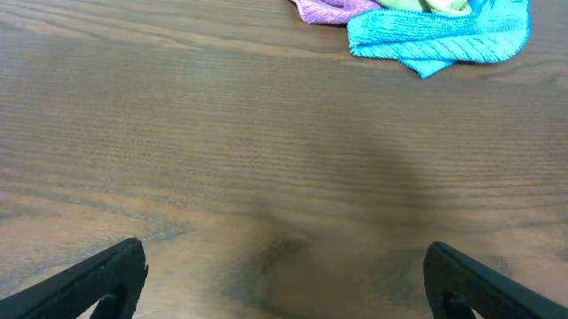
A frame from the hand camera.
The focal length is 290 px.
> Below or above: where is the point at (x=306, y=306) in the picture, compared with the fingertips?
Below
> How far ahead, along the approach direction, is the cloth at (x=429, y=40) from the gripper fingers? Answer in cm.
Approx. 23.2 cm
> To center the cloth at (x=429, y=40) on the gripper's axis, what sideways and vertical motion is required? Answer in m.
Right 0.143 m, up 0.060 m
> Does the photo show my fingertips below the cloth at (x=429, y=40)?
Yes
